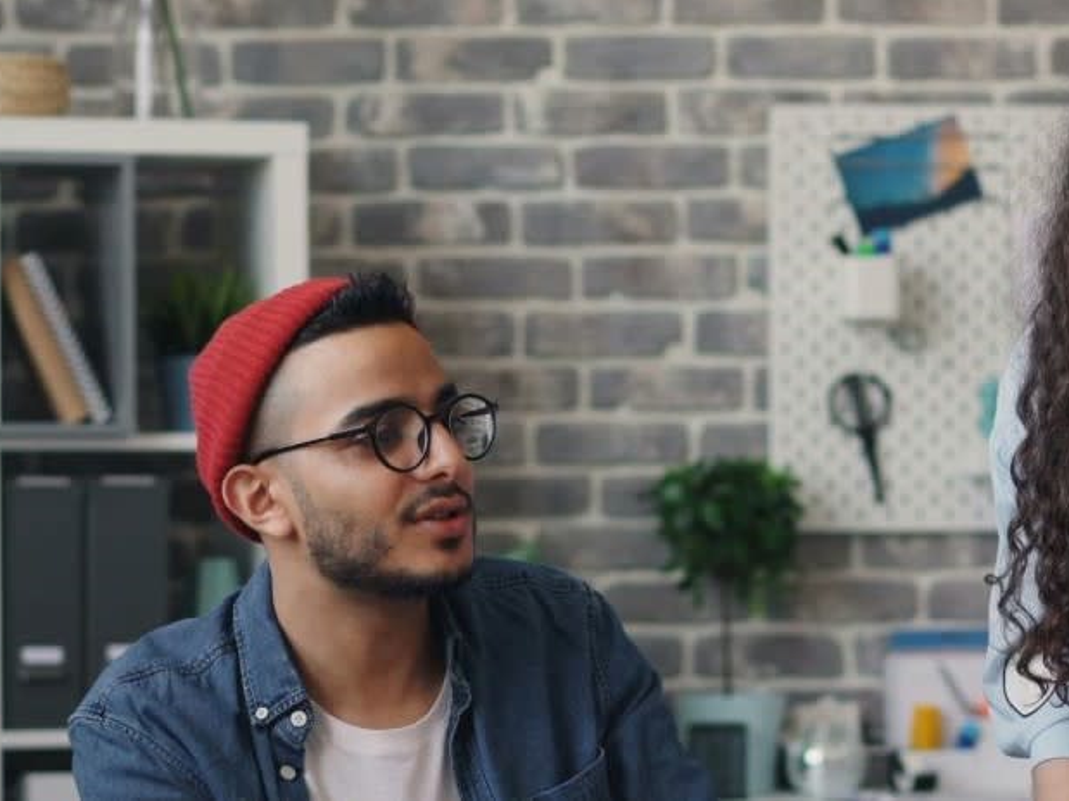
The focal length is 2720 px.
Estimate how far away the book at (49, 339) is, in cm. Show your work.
Opposite edges: (14, 254), (86, 425)
Real size ≈ 26.6 cm
Apparent size = sqrt((86 - 14)^2 + (425 - 254)^2) = 186 px
Depth = focal length * real size / apparent size = 2720 * 26.6 / 186 = 389.0 cm
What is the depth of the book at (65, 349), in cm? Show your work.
Opposite edges: (19, 256), (90, 424)
Real size ≈ 26.2 cm
Apparent size = sqrt((90 - 19)^2 + (424 - 256)^2) = 182 px
Depth = focal length * real size / apparent size = 2720 * 26.2 / 182 = 391.6 cm
